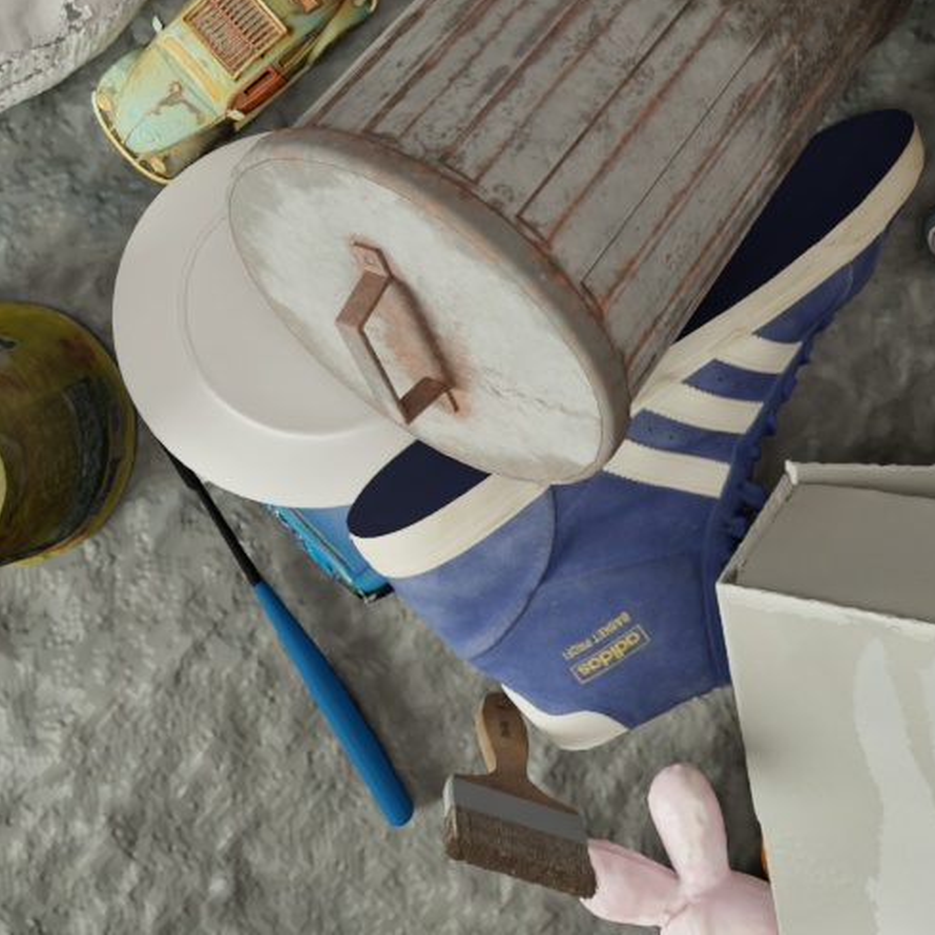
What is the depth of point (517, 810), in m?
0.560
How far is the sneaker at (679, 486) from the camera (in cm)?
58.4
